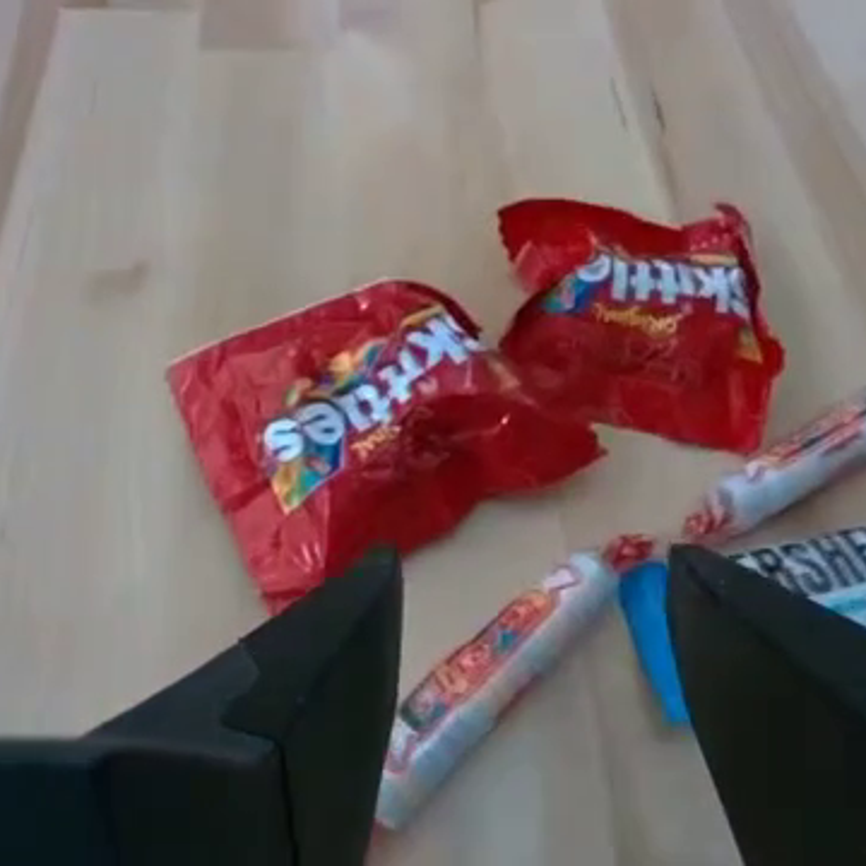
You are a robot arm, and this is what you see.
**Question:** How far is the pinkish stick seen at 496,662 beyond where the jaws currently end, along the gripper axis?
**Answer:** 0.026 metres ahead.

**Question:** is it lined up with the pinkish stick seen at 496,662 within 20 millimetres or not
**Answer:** no

